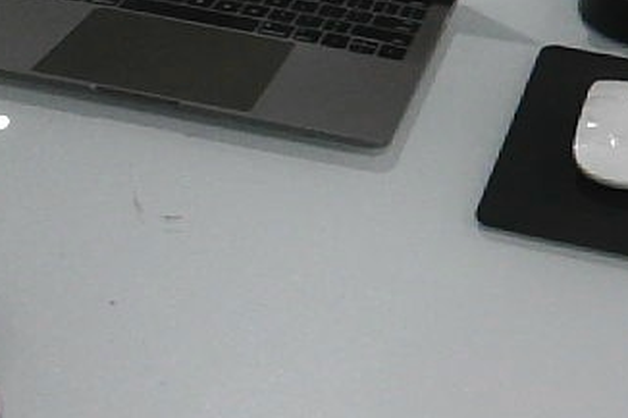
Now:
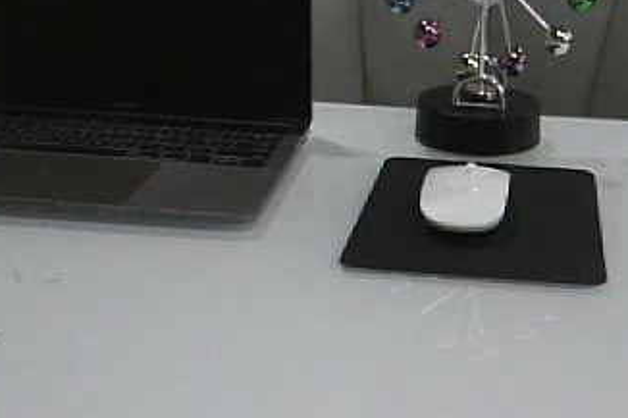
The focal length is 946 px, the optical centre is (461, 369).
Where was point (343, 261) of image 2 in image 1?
[480, 215]
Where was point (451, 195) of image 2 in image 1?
[612, 135]
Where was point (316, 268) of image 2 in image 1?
[450, 223]
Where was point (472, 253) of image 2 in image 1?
[626, 216]
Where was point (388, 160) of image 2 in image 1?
[544, 50]
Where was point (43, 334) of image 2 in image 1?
[161, 298]
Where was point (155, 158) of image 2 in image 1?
[287, 37]
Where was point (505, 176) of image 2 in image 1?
out of view
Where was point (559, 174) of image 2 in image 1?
out of view
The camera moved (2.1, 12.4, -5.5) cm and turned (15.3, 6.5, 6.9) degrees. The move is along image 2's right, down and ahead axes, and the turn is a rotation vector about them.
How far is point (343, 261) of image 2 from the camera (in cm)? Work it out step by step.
In image 1: (480, 215)
Lens distortion: small
Corrected for the turn = (480, 215) rotated by (-15.3, -6.5, -6.9) degrees = (369, 474)
Disparity in y = 474 - 261 = 213 px
Pixels from centre = 474 - 369 = 105 px
Depth = (focal length × move down - pixels from centre × move ahead) / disparity = (946 × 12.4 - 105 × (-5.5)) / 213 = (11730.4 - (-577.5)) / 213 = 12307.9 / 213 = 57.8 cm
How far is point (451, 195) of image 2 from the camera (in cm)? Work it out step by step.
In image 1: (612, 135)
Lens distortion: small
Corrected for the turn = (612, 135) rotated by (-15.3, -6.5, -6.9) degrees = (487, 384)
Disparity in y = 384 - 195 = 189 px
Pixels from centre = 384 - 369 = 15 px
Depth = (focal length × move down - pixels from centre × move ahead) / disparity = (946 × 12.4 - 15 × (-5.5)) / 189 = (11730.4 - (-82.5)) / 189 = 11812.9 / 189 = 62.5 cm
